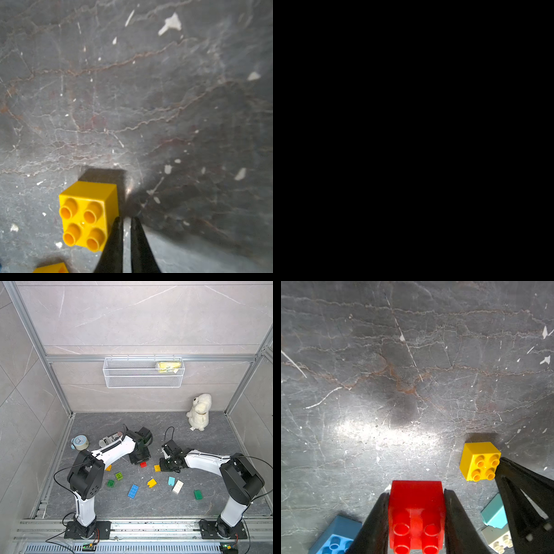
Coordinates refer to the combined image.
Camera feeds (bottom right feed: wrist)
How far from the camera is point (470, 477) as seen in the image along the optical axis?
16.7cm

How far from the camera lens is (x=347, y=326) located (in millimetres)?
109

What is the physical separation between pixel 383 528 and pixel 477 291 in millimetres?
153

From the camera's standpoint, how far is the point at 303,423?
0.130 metres

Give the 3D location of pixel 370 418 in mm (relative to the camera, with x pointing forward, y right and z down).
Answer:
(139, -41, 1)

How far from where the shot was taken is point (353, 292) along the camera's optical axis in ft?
0.334

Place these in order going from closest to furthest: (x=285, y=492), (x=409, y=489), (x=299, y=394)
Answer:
(x=409, y=489) < (x=299, y=394) < (x=285, y=492)

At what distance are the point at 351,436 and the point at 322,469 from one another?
4.3 centimetres

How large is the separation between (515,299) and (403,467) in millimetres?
171

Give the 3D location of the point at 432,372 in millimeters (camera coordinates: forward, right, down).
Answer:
(134, 12, -35)

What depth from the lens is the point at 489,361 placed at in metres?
0.139

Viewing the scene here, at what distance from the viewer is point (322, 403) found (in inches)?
4.97

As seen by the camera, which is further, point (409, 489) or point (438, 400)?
point (438, 400)

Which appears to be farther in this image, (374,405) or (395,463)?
(395,463)

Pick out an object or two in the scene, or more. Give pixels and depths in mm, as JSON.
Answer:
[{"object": "dark veined tabletop", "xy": [412, 363], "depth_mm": 127}, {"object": "square red brick", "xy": [416, 519], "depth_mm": 85}]

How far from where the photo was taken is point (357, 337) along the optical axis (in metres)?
0.113

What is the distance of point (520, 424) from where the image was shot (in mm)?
177

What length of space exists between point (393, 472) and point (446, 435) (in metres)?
0.066
